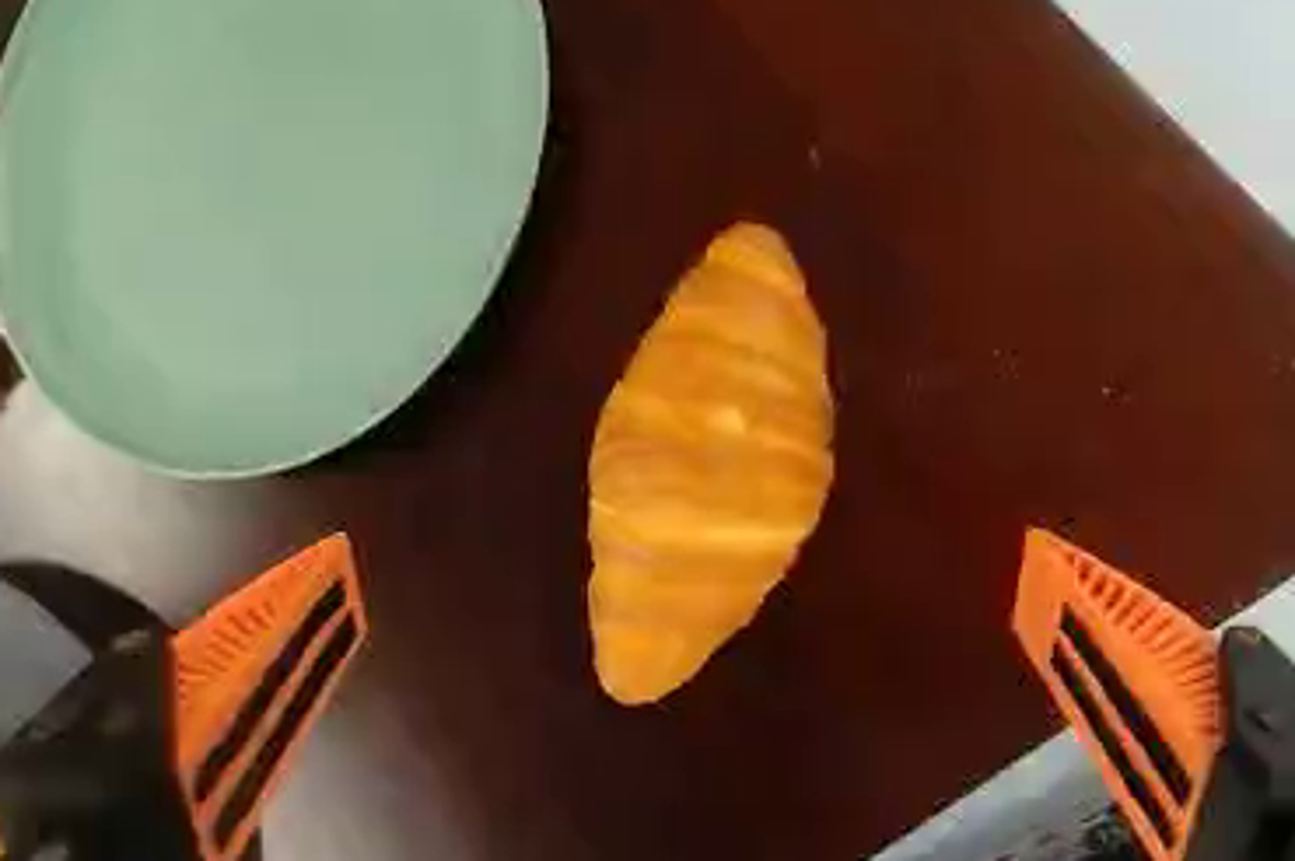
Q: The golden croissant length? Answer in a sentence.
A: The true length of the golden croissant, not its pixel size, is 4.8 inches.
Q: Measured side to side, is the golden croissant larger than 3.7 inches?
A: No
Q: Estimate the camera's range to the golden croissant. Answer in a sentence.
A: The golden croissant lies at roughly 8.7 inches from the camera.
Q: Say the depth of the brown wooden table. Answer in a sentence.
A: The image puts the brown wooden table at a depth of 9.5 inches.
